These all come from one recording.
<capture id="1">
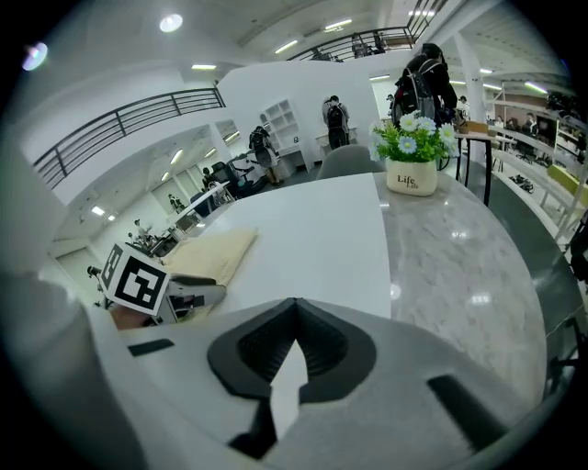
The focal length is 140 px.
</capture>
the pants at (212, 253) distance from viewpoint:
0.36 m
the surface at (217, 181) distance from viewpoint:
2.71 m
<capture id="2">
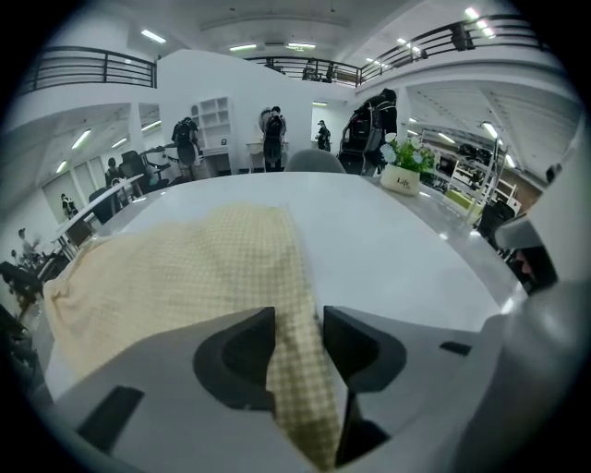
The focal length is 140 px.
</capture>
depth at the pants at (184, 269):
0.12 m
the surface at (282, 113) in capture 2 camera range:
2.62 m
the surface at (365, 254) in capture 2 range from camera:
0.17 m
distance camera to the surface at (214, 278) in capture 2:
0.12 m
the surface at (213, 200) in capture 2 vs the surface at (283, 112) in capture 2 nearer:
the surface at (213, 200) in capture 2
